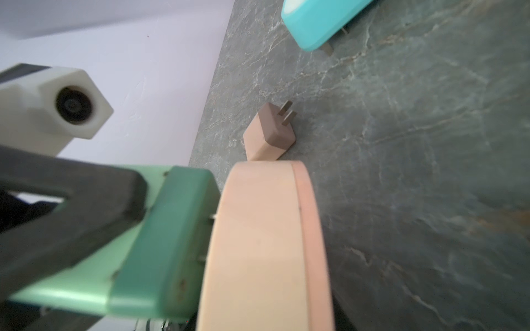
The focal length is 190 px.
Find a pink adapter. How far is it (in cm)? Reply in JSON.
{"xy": [270, 132], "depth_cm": 14.0}
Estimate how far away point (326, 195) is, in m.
0.124
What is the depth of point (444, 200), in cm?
8.1
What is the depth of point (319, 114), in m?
0.142
